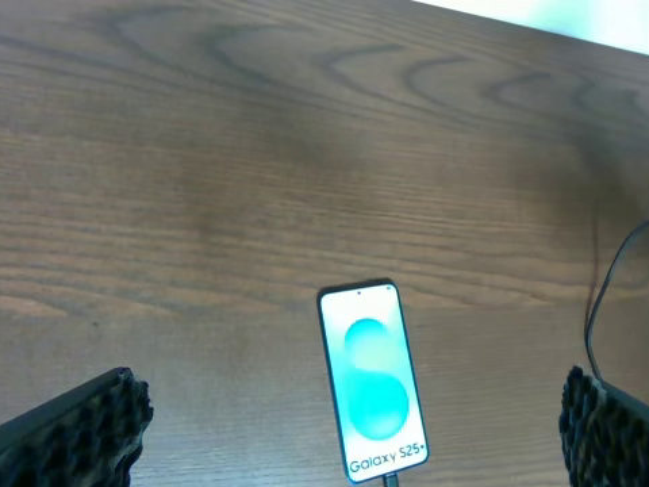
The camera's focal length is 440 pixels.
### i need the depth for pixel column 454, row 161
In meters, please.
0.46 m

### What's the spatial distance between pixel column 454, row 161 and pixel column 194, row 365, in meters?
0.32 m

### Which of these two is further from the camera: pixel column 179, row 279, pixel column 572, row 106?
pixel column 572, row 106

### How far away does pixel column 250, row 379 sit from the point where this was shot, in meters?
0.36 m

